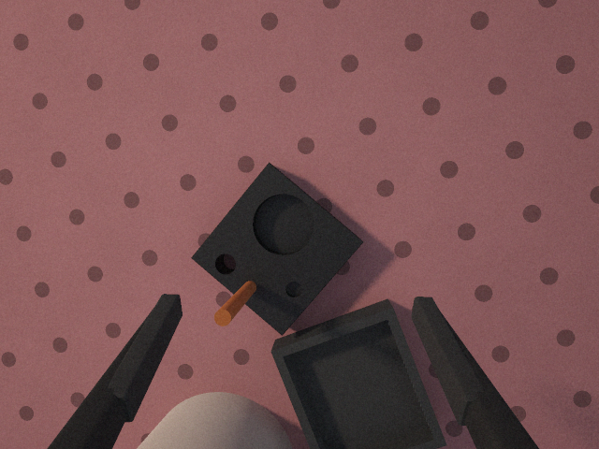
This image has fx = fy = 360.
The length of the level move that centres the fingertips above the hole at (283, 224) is 1.1 inches.
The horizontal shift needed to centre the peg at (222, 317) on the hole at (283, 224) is 1.9 inches.
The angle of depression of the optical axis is 84°.
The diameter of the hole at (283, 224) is 1.6 inches.
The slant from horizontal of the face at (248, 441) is 87°.
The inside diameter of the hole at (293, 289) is 0.4 inches.
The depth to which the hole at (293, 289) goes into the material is 0.2 inches.
